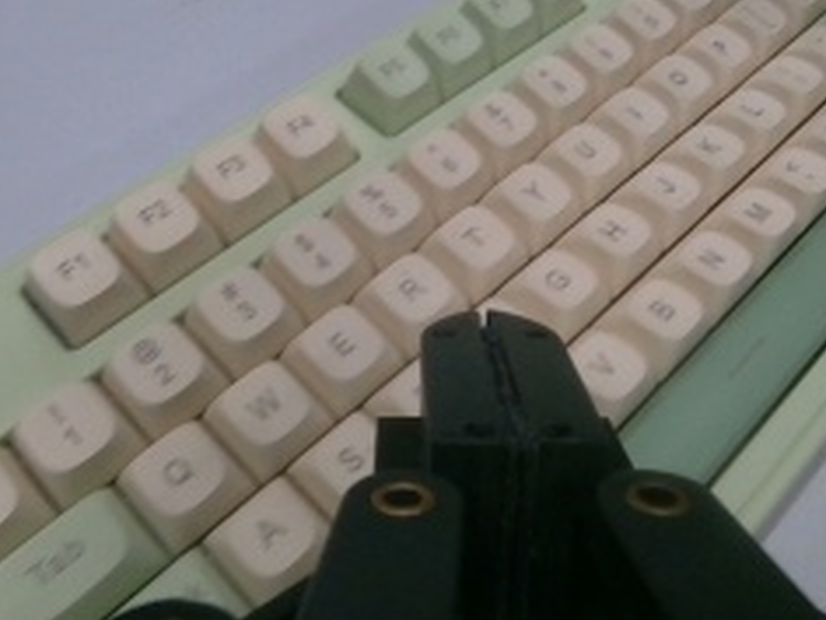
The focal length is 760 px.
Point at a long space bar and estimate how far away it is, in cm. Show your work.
Pixel: (698, 418)
Edge pixels: (738, 309), (802, 369)
Apparent span = sqrt((802 - 738)**2 + (369 - 309)**2) = 88 px
Real span ~ 1.7 cm
Depth = focal length * real span / apparent span = 760 * 1.7 / 88 = 14.7 cm
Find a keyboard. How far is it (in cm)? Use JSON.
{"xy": [687, 148], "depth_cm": 17.8}
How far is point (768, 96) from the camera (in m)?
0.19
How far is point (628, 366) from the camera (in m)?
0.14
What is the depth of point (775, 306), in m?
0.16
